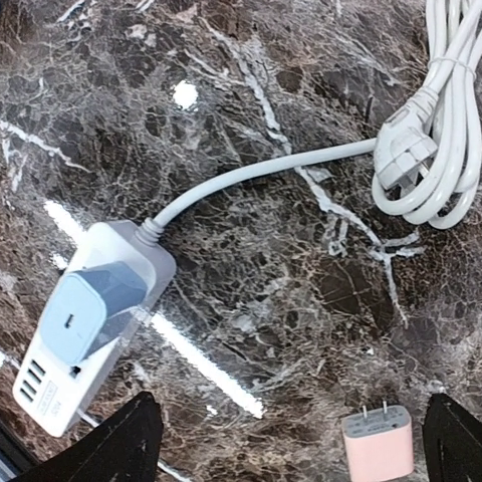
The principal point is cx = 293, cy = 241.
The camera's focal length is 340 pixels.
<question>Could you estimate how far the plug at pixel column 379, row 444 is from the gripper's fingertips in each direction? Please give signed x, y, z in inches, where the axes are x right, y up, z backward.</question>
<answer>(2.0, -2.6, -3.2)</answer>
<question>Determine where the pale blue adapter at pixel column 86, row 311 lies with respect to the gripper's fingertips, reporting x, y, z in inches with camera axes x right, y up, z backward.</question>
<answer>(-3.4, 0.9, -1.1)</answer>
